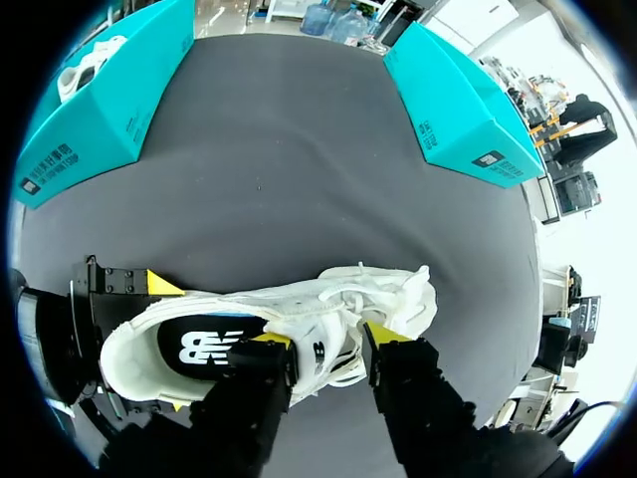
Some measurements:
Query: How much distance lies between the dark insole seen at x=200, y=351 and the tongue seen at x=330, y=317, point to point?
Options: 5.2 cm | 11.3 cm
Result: 11.3 cm
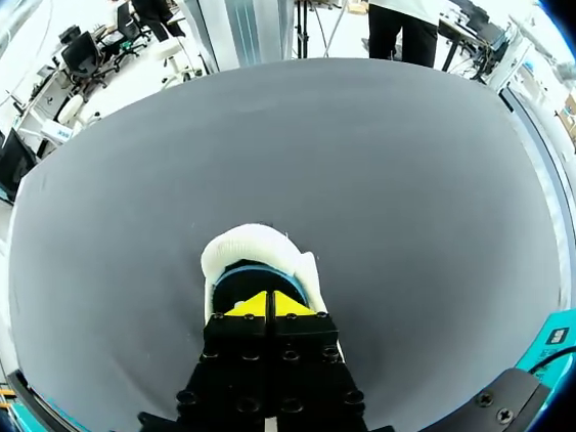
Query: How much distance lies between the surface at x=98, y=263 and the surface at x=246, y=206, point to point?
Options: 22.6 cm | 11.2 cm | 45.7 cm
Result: 22.6 cm
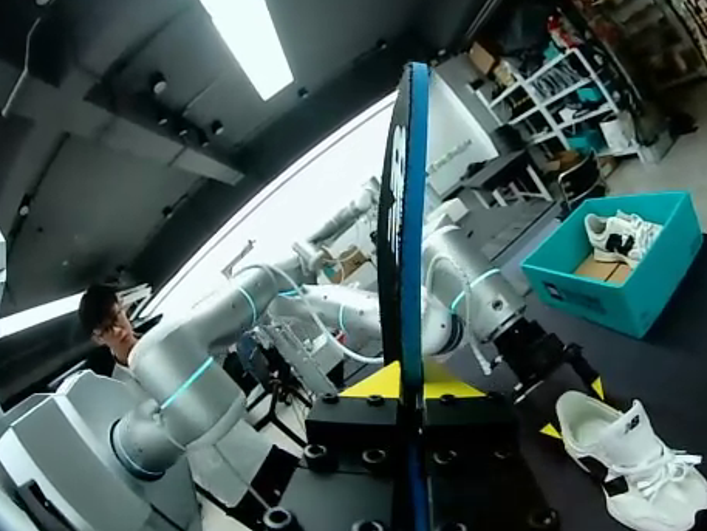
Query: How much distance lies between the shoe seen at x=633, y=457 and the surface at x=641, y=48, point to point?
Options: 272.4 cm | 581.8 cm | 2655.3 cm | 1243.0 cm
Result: 581.8 cm
